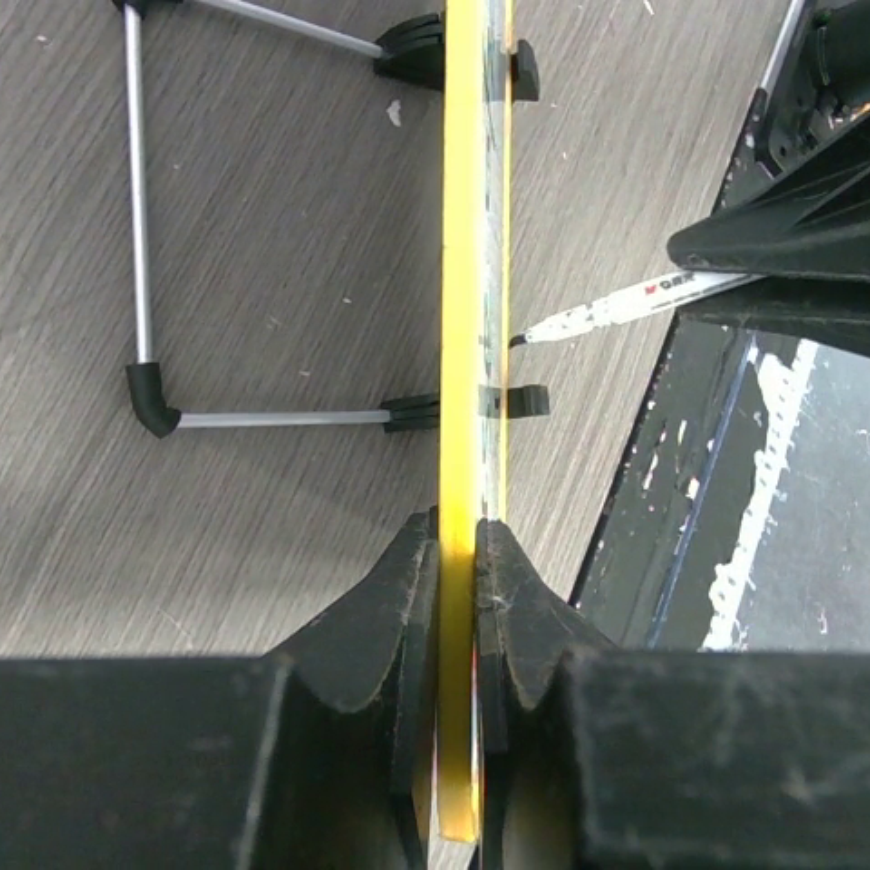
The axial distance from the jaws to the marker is 10.6 cm.
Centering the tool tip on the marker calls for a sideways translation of 6.7 cm to the right.
